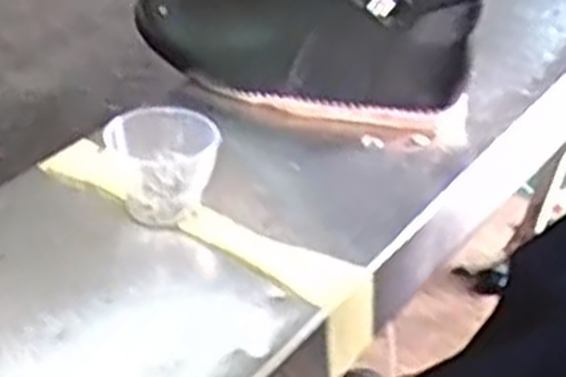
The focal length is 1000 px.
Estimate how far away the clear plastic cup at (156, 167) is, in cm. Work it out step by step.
Endpoints: (161, 106), (161, 227)
Physical size ≈ 7.4 cm
Size in pixels = 227 - 106 = 121 px
Distance = focal length × physical size / size in pixels = 1000 × 7.4 / 121 = 61.2 cm
